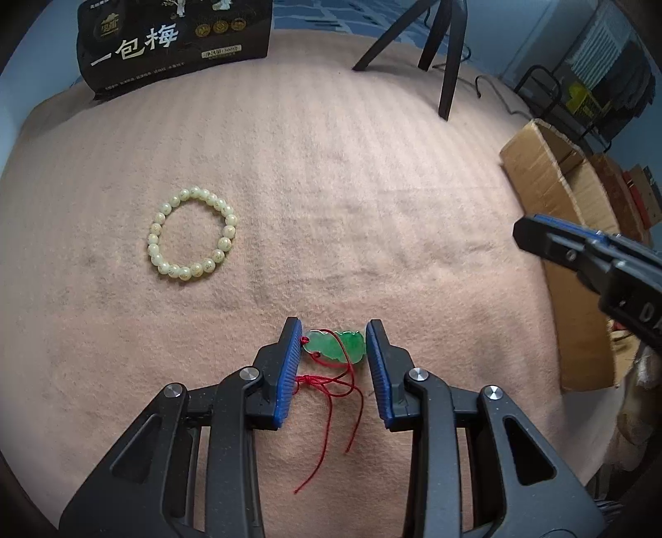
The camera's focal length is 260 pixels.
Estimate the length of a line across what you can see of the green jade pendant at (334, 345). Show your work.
Real size ≈ 1.6 cm
Endpoints: (334, 331), (334, 362)
Size in the image = 362 - 331 = 31 px
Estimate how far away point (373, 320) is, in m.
0.116
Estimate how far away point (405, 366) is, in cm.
8.5
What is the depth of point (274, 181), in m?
0.156
